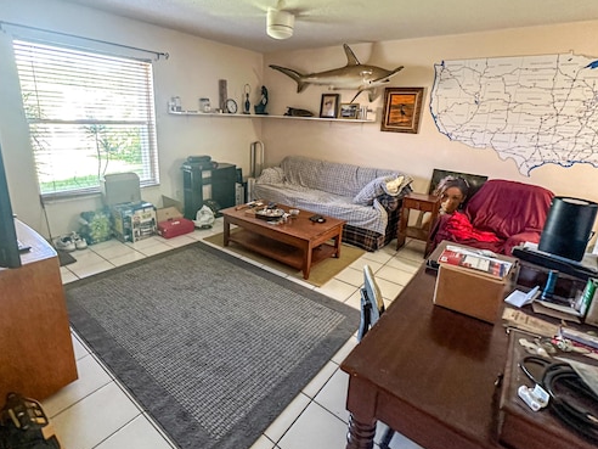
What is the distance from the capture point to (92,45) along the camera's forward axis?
294cm

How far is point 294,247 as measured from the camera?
3258 millimetres

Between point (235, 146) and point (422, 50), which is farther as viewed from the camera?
point (235, 146)

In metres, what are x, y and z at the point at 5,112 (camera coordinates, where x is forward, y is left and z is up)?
(2.58, 2.60, 1.00)

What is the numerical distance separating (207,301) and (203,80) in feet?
10.1

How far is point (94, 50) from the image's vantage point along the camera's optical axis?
9.72 ft

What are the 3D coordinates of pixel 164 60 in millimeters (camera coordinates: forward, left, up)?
(3554, 1636, 2000)

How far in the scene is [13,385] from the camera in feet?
4.76

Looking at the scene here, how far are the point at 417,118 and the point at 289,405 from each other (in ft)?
10.9

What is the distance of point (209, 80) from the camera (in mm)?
4114

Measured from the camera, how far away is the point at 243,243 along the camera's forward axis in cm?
332

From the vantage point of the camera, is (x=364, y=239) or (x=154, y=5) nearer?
(x=154, y=5)

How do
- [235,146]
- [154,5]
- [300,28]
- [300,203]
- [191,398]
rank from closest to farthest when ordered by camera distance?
[191,398] < [154,5] < [300,28] < [300,203] < [235,146]

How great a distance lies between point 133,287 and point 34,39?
94.4 inches

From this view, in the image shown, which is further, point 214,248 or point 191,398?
point 214,248

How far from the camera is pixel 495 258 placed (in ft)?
4.14

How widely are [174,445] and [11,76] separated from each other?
3196mm

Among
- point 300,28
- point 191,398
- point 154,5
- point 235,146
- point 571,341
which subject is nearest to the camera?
point 571,341

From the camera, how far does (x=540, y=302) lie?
1222 millimetres

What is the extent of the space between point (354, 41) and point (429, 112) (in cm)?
133

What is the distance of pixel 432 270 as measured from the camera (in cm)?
145

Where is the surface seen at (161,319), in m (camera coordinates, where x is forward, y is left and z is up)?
(2.21, 0.98, -0.66)

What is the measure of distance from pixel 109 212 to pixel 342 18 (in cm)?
322
